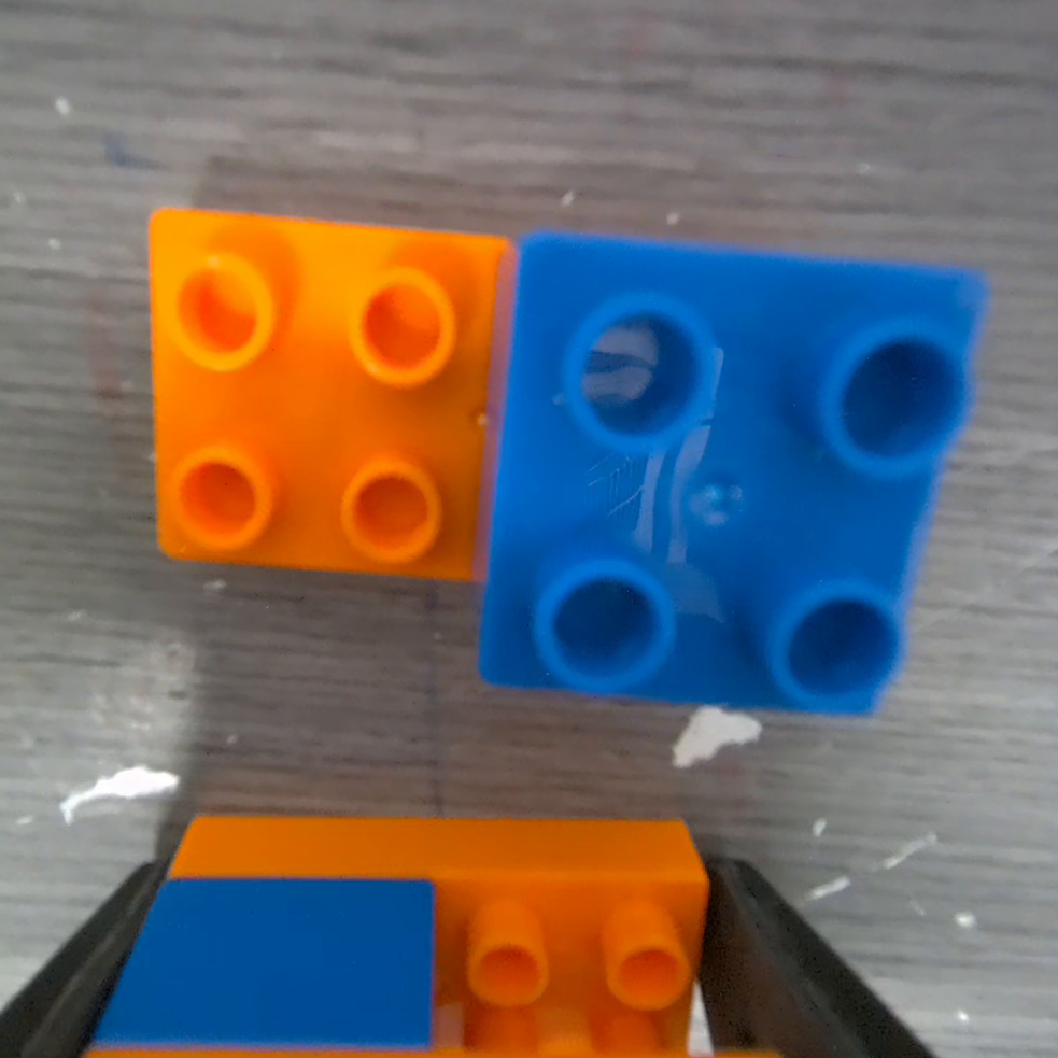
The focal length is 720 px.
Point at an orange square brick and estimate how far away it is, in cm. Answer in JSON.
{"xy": [318, 326], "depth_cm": 6.3}
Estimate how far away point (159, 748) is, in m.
0.09
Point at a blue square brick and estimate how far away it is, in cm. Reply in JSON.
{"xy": [261, 963], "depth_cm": 7.5}
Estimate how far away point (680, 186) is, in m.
0.07
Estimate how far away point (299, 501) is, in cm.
6.7
